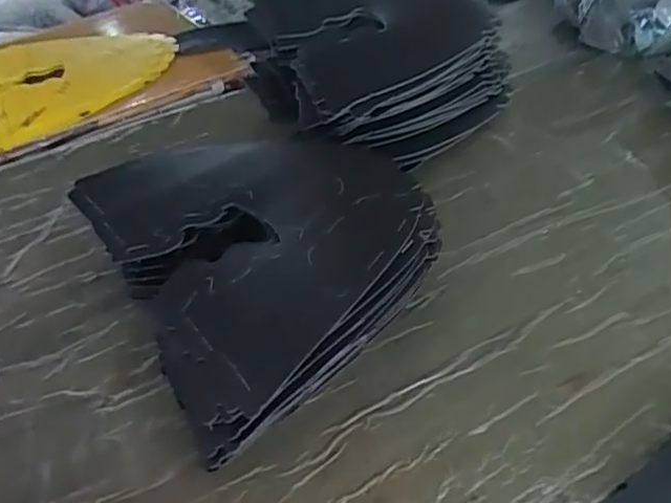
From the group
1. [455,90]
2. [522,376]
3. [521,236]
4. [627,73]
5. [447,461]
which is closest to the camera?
[447,461]

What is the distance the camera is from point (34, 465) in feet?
1.288

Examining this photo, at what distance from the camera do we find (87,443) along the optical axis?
0.404 metres

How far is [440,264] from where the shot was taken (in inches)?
19.80

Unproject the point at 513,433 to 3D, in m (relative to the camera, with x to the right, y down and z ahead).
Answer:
(0.111, 0.114, 0.389)

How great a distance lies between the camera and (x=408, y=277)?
429 millimetres

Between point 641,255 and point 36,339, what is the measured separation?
0.472 m

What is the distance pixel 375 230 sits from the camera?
0.416m

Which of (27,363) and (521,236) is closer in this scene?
(27,363)

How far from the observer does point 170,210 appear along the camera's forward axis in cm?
46.4

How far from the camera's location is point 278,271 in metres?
0.402

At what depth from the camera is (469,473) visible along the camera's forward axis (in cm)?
37.0

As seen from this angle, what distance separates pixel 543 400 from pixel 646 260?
0.169 meters

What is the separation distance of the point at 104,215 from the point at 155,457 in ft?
0.582

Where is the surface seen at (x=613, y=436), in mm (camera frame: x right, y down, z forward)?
(172, 114, 382)

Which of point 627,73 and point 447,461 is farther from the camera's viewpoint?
point 627,73

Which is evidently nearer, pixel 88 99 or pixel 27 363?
pixel 27 363

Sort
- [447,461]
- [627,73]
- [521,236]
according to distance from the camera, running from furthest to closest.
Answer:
1. [627,73]
2. [521,236]
3. [447,461]

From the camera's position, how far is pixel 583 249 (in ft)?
1.669

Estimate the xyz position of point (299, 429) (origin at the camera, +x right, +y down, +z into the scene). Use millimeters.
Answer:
(-23, 114, 406)

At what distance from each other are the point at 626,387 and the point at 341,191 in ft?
0.774

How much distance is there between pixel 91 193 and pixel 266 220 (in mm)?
146

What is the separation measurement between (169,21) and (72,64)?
177 mm
